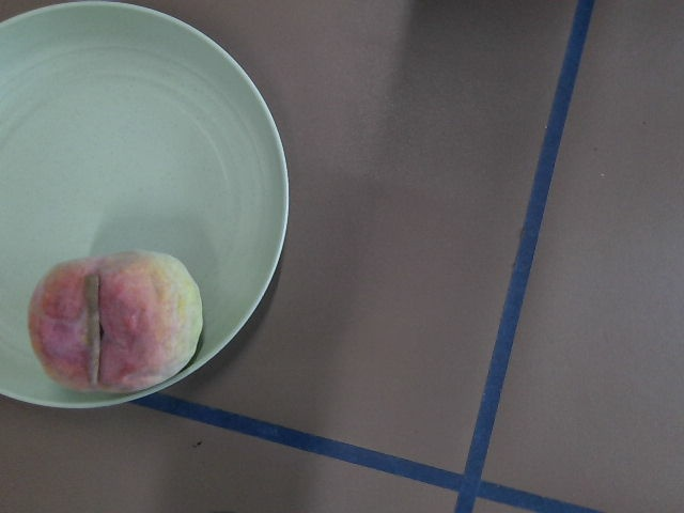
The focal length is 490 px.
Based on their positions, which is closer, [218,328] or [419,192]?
[218,328]

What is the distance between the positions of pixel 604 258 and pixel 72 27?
343 millimetres

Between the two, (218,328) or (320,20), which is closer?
(218,328)

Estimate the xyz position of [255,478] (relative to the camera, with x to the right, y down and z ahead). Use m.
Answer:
(-0.051, 0.130, 0.287)

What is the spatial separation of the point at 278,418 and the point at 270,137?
0.534ft

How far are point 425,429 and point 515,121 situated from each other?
0.193 m

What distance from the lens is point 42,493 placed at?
28.6 cm

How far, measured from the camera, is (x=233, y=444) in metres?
0.289

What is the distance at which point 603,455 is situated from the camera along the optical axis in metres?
0.288

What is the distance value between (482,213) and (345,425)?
0.150m

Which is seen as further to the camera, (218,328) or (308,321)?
(308,321)

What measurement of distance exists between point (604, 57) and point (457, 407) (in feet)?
0.766

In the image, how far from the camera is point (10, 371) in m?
0.269

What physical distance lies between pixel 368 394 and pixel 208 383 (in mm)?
94

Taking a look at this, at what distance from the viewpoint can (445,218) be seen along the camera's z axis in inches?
11.73

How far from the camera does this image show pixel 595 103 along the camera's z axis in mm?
304

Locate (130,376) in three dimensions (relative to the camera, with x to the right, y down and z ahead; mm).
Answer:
(-100, 57, 232)

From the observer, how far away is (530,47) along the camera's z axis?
0.307 meters

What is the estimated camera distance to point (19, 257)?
0.288 meters

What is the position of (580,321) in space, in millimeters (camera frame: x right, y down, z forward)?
(141, 39, 293)

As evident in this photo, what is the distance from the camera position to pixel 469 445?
0.288 metres
